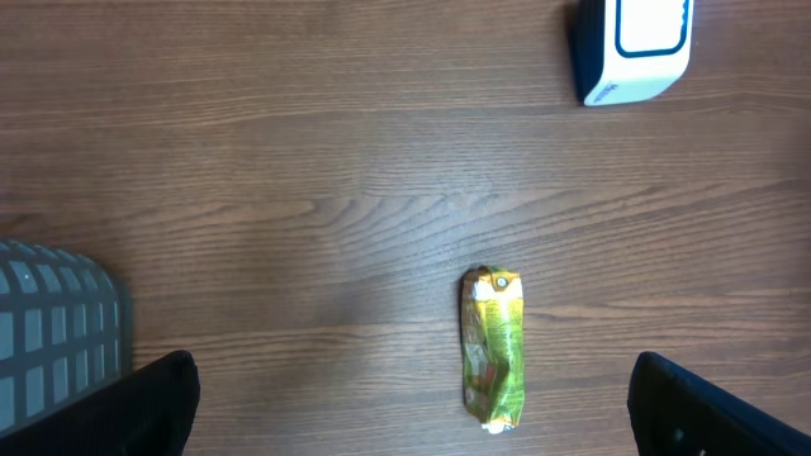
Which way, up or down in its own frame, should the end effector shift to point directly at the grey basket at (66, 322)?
down

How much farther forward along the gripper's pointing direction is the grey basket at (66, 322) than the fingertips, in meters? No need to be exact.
0.15m

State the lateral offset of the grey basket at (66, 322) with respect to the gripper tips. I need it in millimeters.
235mm to the left

